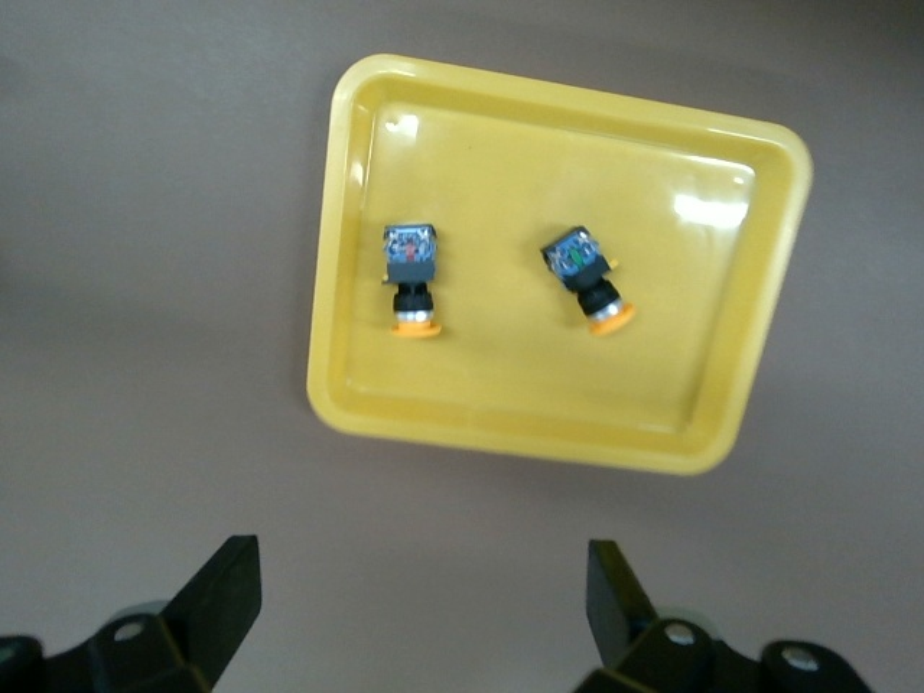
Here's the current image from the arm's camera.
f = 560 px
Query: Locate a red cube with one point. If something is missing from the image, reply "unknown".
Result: unknown
